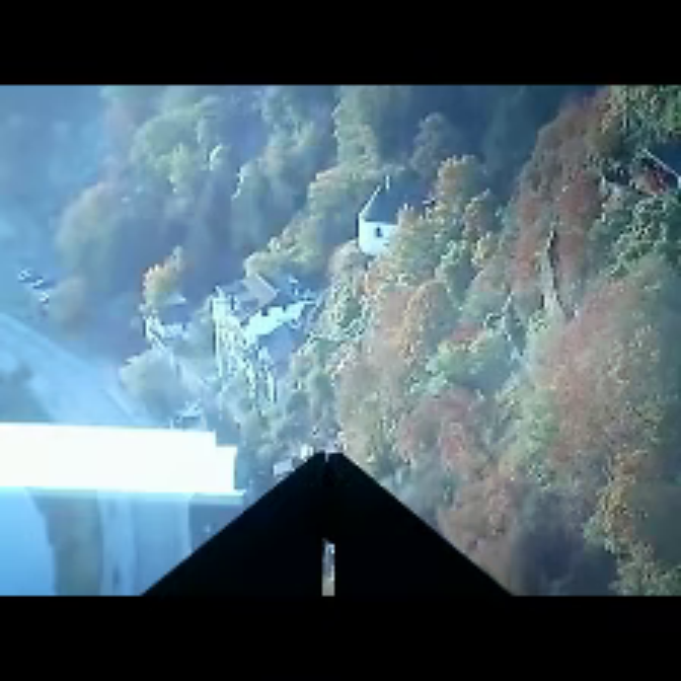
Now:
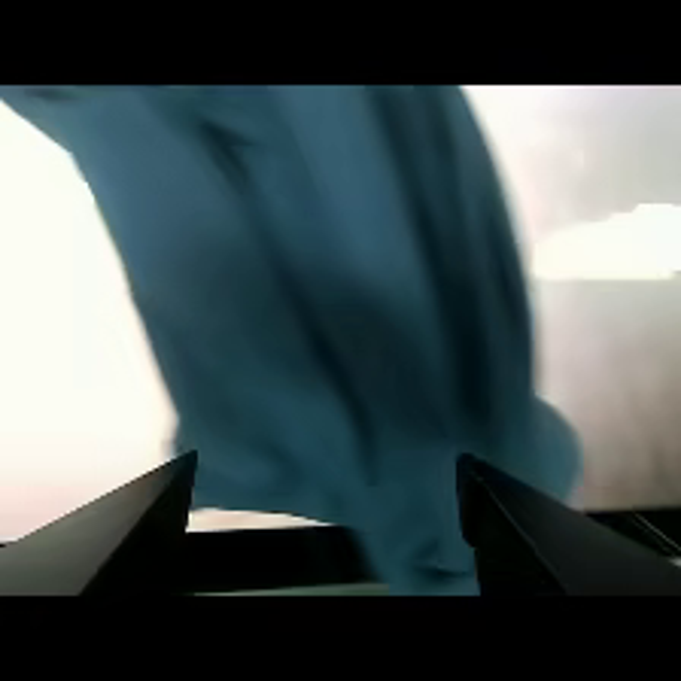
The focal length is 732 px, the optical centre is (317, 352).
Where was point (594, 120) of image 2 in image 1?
out of view
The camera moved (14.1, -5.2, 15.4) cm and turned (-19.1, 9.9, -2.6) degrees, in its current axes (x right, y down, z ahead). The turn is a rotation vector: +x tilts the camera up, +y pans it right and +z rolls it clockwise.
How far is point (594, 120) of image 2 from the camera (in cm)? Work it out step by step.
In image 1: out of view, so can't triangulate
Estimated depth ~ 23.5 cm
